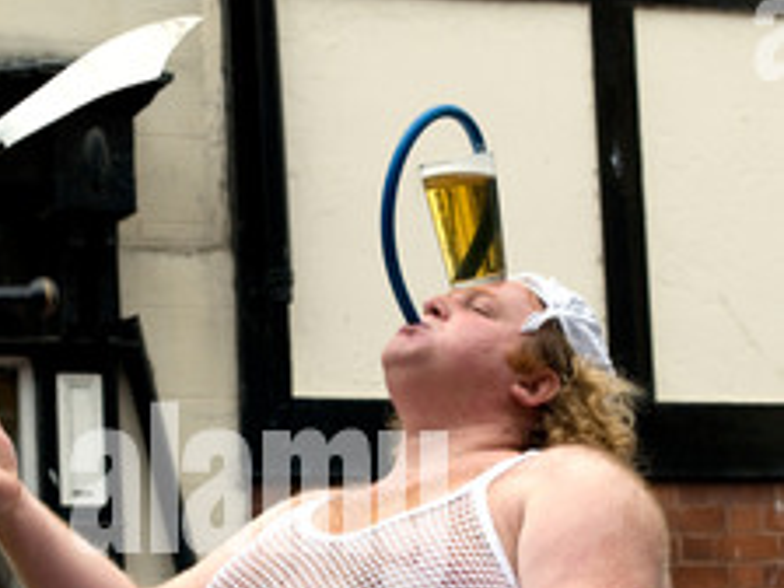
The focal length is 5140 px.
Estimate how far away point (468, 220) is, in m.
7.35
